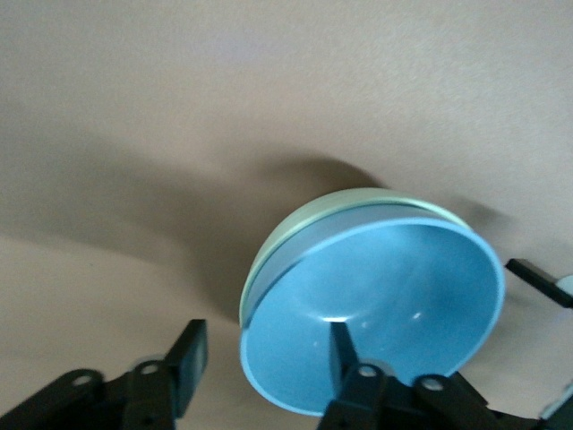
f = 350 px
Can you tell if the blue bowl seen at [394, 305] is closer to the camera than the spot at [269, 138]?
no
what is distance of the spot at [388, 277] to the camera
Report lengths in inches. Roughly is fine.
Depth: 9 inches.
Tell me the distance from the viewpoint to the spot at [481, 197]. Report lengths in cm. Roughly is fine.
About 22 centimetres from the camera.
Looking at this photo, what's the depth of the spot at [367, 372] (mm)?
About 113 millimetres from the camera.
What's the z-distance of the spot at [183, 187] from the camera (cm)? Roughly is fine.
20 centimetres.
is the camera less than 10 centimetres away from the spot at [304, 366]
no
